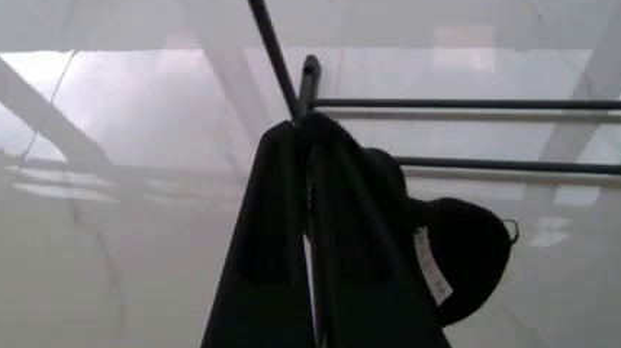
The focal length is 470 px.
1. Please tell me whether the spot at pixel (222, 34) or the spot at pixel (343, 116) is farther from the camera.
the spot at pixel (222, 34)
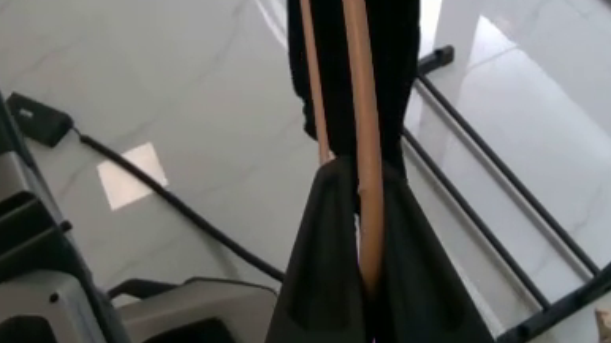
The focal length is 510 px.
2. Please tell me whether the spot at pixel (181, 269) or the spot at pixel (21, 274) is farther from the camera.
the spot at pixel (181, 269)
